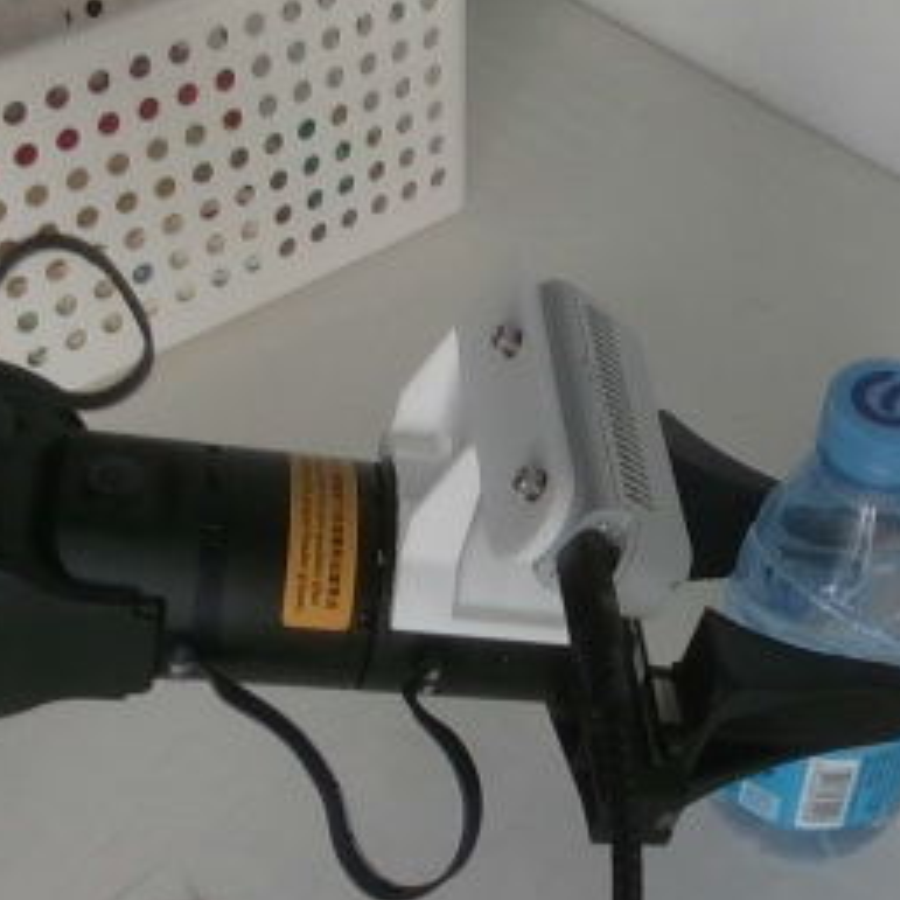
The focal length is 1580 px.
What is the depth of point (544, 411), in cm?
30.7
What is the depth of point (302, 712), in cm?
51.8
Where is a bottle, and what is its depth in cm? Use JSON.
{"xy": [845, 586], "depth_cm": 39.7}
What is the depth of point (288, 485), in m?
0.347
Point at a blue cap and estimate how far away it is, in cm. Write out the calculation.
Location: (894, 404)
Opposite edges: (887, 358), (887, 488)
Apparent size = 488 - 358 = 130 px
Actual size ~ 3.1 cm
Depth = focal length * actual size / apparent size = 1580 * 3.1 / 130 = 37.7 cm
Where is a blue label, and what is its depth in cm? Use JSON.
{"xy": [838, 789], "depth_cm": 44.3}
